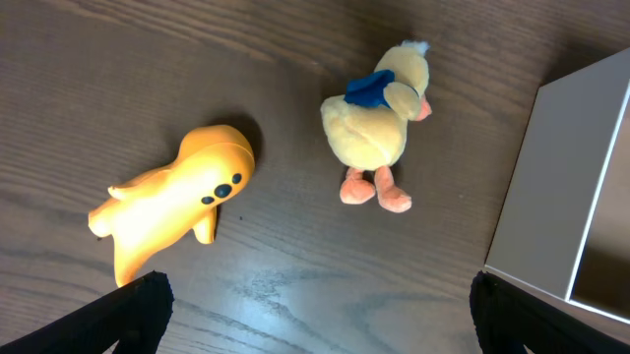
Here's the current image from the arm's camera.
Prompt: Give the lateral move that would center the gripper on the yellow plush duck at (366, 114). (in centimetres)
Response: About 3.9 centimetres to the right.

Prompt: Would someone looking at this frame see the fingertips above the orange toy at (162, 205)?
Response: No.

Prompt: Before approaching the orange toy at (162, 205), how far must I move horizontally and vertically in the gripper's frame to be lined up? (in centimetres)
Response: It's 11.7 centimetres to the left and 5.4 centimetres down in the gripper's frame.

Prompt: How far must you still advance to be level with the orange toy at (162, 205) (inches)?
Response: 5.4 inches forward.

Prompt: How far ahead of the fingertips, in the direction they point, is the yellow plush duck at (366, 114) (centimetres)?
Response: 17.6 centimetres along the approach axis.

